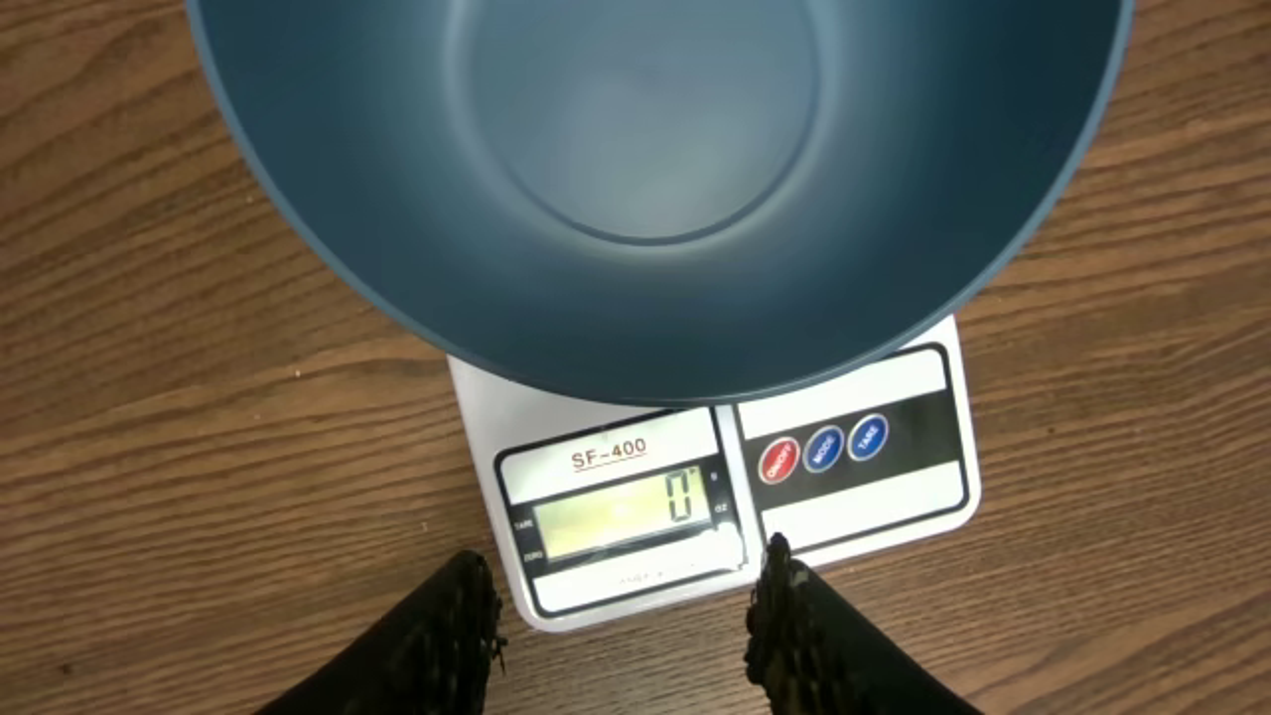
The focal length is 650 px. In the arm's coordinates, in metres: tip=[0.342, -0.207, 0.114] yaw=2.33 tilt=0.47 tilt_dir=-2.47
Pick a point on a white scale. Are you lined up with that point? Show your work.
White scale: pixel (642, 495)
Where the gripper would land: (618, 475)
Error right in the image ≈ 0.007 m
Error up in the image ≈ -0.005 m
Image right, in the arm's axes = (cos(yaw), sin(yaw)) = (cos(2.33), sin(2.33)) = (-0.688, 0.725)
Image up, in the arm's axes = (-sin(yaw), cos(yaw)) = (-0.725, -0.688)
Move = error right · image right + error up · image up = 0.007 · (-0.688, 0.725) + (-0.005) · (-0.725, -0.688) = (-0.001, 0.009) m
Target = tip + move = (0.342, -0.207) + (-0.001, 0.009) = (0.341, -0.198) m
Length of the move = √((-0.001)² + 0.009²) = 0.009 m
Lined up (within 0.02 m)? 0.009 < 0.02, so yes
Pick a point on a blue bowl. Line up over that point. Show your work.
Blue bowl: pixel (668, 197)
Where the gripper would land: (618, 475)
Error right in the image ≈ 0.013 m
Error up in the image ≈ 0.082 m
Image right, in the arm's axes = (cos(yaw), sin(yaw)) = (cos(2.33), sin(2.33)) = (-0.688, 0.725)
Image up, in the arm's axes = (-sin(yaw), cos(yaw)) = (-0.725, -0.688)
Move = error right · image right + error up · image up = 0.013 · (-0.688, 0.725) + 0.082 · (-0.725, -0.688) = (-0.068, -0.047) m
Target = tip + move = (0.342, -0.207) + (-0.068, -0.047) = (0.274, -0.254) m
Length of the move = √((-0.068)² + (-0.047)²) = 0.083 m
Already lined up (within 0.02 m)? 0.083 ≥ 0.02, so no
